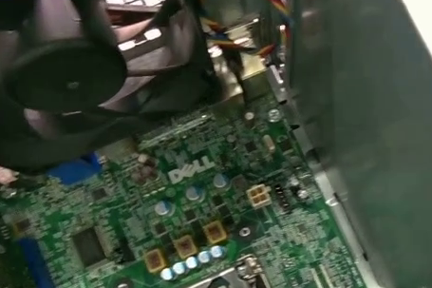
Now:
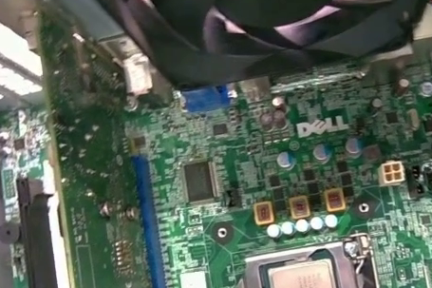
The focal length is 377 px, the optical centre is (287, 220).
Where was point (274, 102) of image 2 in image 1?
[140, 159]
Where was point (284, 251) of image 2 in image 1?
out of view
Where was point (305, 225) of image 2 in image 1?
[194, 261]
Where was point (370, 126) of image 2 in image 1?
[234, 159]
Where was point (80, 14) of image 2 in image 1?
out of view
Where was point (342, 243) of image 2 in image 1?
[234, 268]
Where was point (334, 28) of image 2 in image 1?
[157, 91]
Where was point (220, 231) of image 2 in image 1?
[121, 287]
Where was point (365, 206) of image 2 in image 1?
[246, 230]
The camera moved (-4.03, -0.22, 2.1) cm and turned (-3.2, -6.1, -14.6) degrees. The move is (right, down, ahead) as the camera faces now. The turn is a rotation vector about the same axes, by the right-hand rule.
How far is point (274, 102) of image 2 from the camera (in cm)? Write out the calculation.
Match in image 1: (140, 159)
Lens distortion: small
With the camera's turn undone = (140, 159) rotated by (3.2, 6.1, 14.6) degrees = (205, 110)
Parallax in x = 205 − 274 = -69 px
Pixels from centre = 205 − 287 = -82 px
Depth = (focal length × move right − pixels from centre × move ahead) / parallax = (377 × (-4.03) − (-82) × 2.1) / (-69) = (-1519.31 − (-172.2)) / (-69) = -1347.11 / (-69) = 19.5 cm
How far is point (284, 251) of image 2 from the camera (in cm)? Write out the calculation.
Match in image 1: out of view, so can't triangulate
Depth ≈ 19.3 cm
